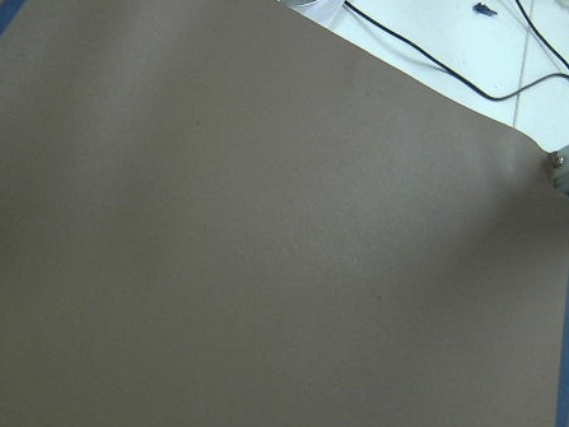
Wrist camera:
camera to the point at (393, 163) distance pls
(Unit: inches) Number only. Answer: 15.5
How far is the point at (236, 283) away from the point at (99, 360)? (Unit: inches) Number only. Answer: 3.2
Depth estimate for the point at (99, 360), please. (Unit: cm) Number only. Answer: 27.8
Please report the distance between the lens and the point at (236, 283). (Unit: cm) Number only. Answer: 32.1
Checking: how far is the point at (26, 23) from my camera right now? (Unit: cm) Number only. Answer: 32.6
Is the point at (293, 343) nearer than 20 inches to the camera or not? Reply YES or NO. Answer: YES.
